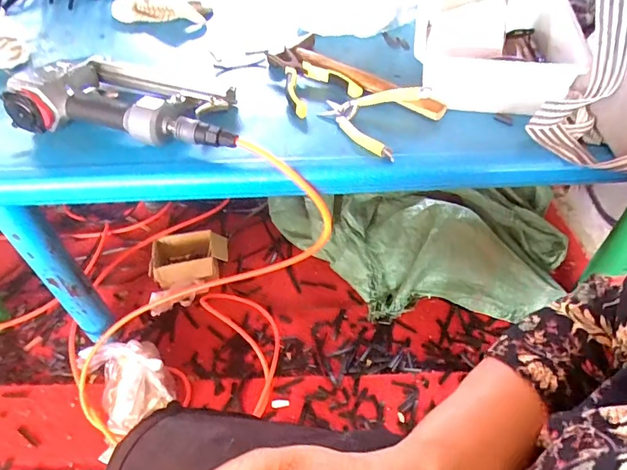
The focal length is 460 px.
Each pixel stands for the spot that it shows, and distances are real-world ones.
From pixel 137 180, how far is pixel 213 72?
0.248m

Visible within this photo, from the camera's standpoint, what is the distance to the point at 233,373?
2.956ft

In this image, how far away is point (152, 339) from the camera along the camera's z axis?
0.975m

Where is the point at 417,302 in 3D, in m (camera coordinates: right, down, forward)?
(0.226, 0.148, 1.004)

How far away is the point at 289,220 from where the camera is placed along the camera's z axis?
44.02 inches

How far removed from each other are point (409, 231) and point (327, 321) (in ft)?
0.882

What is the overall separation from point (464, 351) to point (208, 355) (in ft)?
1.710

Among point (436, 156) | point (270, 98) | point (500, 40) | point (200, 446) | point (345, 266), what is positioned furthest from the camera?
point (345, 266)

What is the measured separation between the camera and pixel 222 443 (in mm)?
385

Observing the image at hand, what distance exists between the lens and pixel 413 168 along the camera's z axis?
54.8 cm

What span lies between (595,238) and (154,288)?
42.42 inches

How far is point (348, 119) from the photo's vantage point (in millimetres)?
594

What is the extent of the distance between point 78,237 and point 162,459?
0.948 metres

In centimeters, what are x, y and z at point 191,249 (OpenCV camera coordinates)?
(-29.0, 3.6, 109.3)

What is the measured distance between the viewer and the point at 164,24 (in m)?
0.835

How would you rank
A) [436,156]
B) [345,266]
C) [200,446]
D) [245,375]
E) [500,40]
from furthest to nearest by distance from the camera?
[345,266], [245,375], [500,40], [436,156], [200,446]

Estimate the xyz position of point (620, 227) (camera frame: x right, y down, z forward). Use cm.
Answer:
(50.4, -1.3, 75.5)

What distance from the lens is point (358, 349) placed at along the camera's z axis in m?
0.939

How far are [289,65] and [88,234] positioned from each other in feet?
2.606

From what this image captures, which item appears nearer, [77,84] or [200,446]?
[200,446]

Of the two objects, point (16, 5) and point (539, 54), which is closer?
point (539, 54)

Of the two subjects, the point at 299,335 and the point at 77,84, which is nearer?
the point at 77,84

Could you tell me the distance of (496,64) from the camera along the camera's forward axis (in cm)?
54.8
